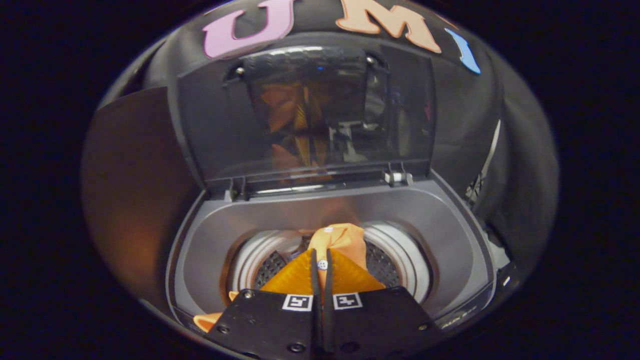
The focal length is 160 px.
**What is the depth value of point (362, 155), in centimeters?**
20.2 centimeters

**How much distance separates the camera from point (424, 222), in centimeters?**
16.8 centimeters

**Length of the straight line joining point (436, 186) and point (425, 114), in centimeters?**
11.2 centimeters

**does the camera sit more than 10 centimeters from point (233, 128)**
yes

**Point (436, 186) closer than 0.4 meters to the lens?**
yes

